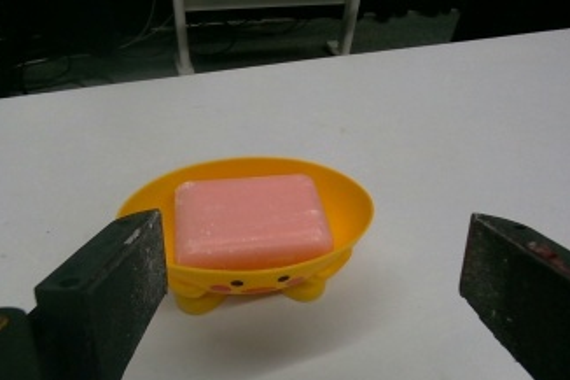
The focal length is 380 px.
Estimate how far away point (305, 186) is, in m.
0.203
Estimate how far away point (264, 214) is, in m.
0.188
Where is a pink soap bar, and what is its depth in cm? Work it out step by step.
Location: (252, 223)
Opposite edges: (175, 228), (325, 218)
Size in the image = sqrt((325 - 175)**2 + (228 - 218)**2) = 150 px
Actual size ~ 7.3 cm
Distance from the camera = focal length * actual size / size in the image = 380 * 7.3 / 150 = 18.5 cm
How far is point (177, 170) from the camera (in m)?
0.203
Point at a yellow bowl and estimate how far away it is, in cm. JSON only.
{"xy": [200, 286], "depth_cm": 17.5}
